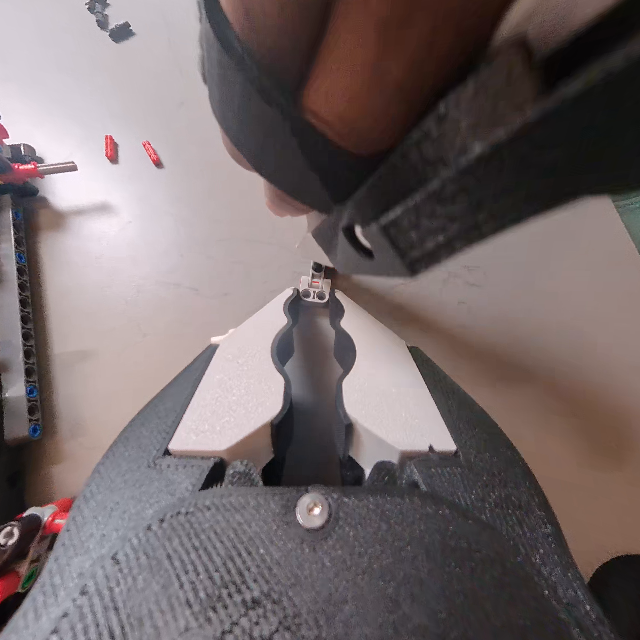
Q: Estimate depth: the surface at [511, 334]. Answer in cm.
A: Approximately 17.0 cm.
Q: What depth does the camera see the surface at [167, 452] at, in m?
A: Approximately 0.063 m.
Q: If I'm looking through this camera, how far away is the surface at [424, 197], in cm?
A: Approximately 3.4 cm.
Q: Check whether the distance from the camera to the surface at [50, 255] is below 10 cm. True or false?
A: False.
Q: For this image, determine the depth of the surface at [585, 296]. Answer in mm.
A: Approximately 188 mm.
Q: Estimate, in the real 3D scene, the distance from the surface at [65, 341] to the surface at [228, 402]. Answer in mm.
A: Approximately 111 mm.
